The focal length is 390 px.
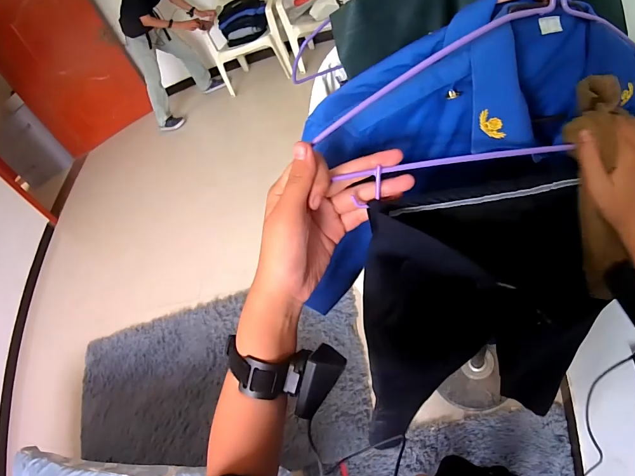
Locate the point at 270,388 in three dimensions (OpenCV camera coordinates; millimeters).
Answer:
(-42, 125, 310)

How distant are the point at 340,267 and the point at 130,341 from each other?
1.83 meters

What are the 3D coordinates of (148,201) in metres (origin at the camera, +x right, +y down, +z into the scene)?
(-1.178, -0.291, 2.548)

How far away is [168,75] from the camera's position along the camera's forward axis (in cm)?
282.8

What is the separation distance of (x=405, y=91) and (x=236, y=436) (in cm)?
33.0

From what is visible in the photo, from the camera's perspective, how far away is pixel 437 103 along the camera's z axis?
32.5 cm

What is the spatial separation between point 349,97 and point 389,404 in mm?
539

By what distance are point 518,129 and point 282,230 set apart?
0.22m

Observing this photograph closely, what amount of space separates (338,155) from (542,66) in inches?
8.36

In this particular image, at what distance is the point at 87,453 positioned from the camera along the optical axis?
1.64m

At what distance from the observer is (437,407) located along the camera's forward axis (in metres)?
1.26

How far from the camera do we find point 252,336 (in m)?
0.31

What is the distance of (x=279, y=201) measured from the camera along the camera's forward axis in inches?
11.15

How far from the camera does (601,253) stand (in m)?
0.33

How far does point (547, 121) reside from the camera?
35.0 cm

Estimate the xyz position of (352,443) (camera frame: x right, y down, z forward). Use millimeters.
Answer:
(115, 732, 1261)

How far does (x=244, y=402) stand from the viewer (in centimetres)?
31.4
